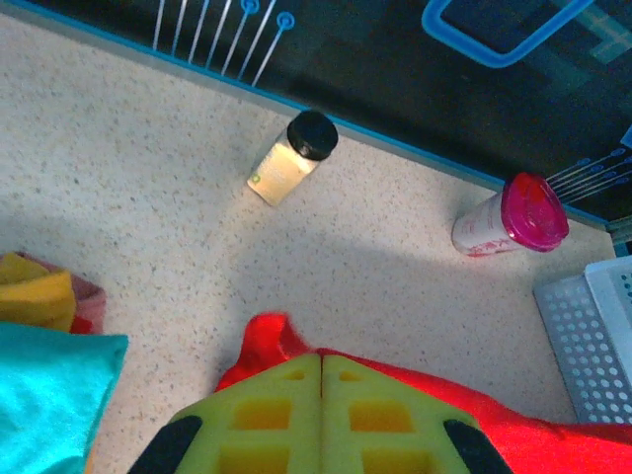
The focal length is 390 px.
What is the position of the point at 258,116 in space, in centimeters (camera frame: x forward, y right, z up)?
(42.9, -6.4, 13.4)

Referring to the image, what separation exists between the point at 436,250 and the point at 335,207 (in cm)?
15.4

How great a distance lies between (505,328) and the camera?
1.666 feet

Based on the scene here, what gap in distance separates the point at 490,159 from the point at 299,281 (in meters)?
0.385

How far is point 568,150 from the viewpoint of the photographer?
55.9 cm

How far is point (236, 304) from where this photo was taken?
13.70 inches

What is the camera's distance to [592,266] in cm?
50.5

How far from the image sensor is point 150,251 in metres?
0.327

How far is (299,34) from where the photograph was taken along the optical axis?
1.271ft

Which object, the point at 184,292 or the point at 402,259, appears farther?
the point at 402,259

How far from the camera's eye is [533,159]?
1.911ft

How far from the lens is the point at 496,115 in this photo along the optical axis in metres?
0.493

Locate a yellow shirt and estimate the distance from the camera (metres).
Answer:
[35,296], 0.213 metres

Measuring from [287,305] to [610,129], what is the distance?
0.498 meters

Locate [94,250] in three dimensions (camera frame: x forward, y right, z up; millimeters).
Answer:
(307, -178, -11)

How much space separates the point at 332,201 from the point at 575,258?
478 mm

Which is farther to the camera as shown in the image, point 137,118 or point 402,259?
point 402,259

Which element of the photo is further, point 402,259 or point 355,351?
point 402,259
